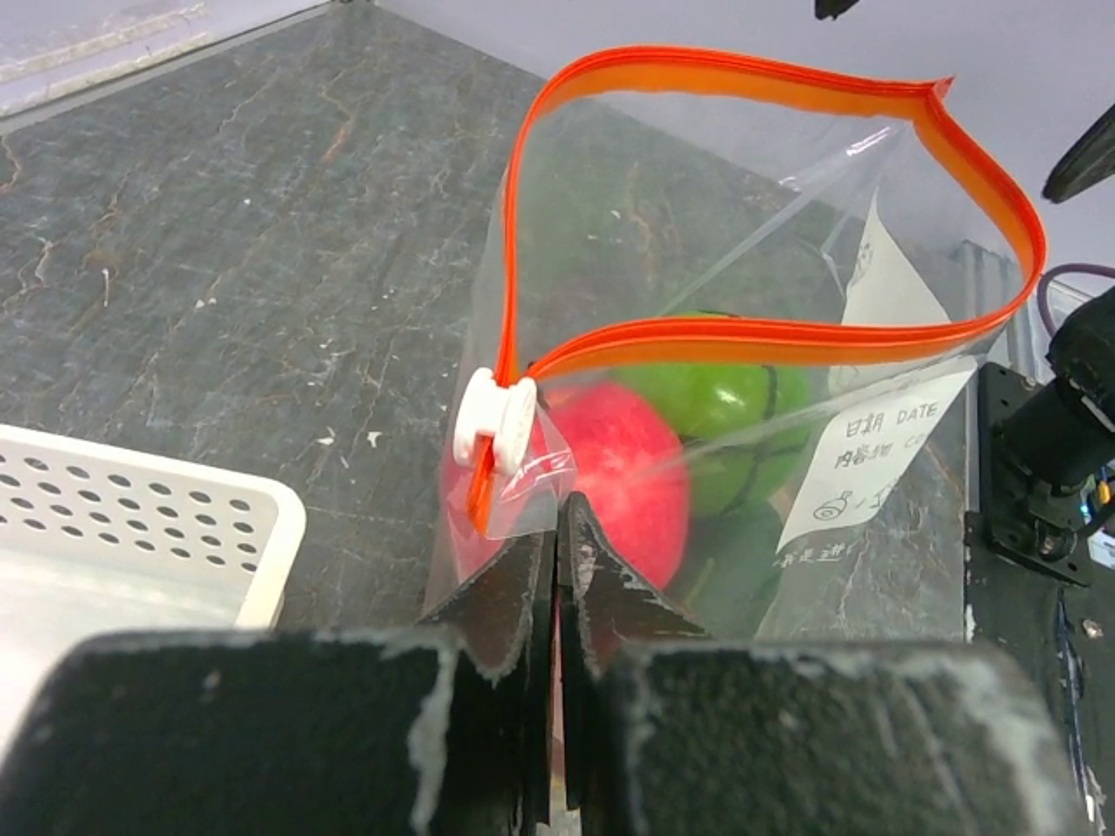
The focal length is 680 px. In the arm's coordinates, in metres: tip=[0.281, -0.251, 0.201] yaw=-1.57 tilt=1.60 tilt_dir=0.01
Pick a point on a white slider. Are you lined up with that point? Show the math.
White slider: pixel (493, 410)
Spot straight below the gripper: (477, 751)
Offset right in the picture ≈ -0.018 m (measured parallel to the ground, though from here the point appears right of the landing spot)
Offset up in the picture ≈ -0.013 m (measured parallel to the ground, though from here the point appears above the landing spot)
Picture right, in the arm's axes = (cos(yaw), sin(yaw)) = (cos(-1.57), sin(-1.57)) = (0.001, -1.000)
Picture up, in the arm's axes = (-sin(yaw), cos(yaw)) = (1.000, 0.001)
Move = offset right × picture right + offset up × picture up = -0.018 × (0.001, -1.000) + (-0.013) × (1.000, 0.001) = (-0.013, 0.018) m
New position = tip + move = (0.281, -0.251) + (-0.013, 0.018) = (0.268, -0.233) m
Length of the move = √((-0.013)² + 0.018²) = 0.022 m
Lined up (within 0.02 m)? 0.022 ≥ 0.02, so no
